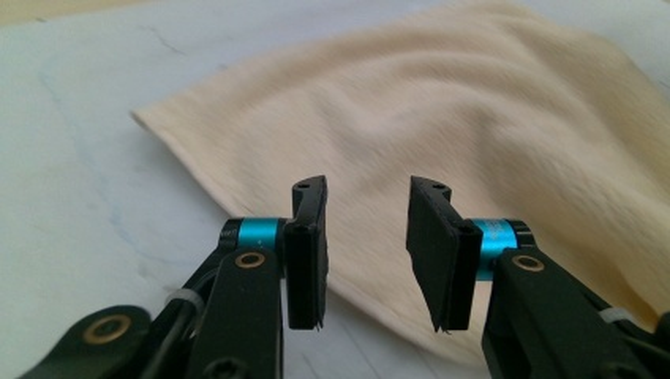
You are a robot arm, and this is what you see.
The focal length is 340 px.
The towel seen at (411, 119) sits 21.0 cm from the camera.
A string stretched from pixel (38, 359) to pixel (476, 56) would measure 30.3 cm.
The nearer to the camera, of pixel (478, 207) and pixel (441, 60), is pixel (478, 207).
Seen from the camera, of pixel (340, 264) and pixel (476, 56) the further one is pixel (476, 56).
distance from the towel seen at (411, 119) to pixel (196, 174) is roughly 12.7 cm
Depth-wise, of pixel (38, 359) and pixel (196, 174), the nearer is pixel (38, 359).
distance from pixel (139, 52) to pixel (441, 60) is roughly 20.8 cm
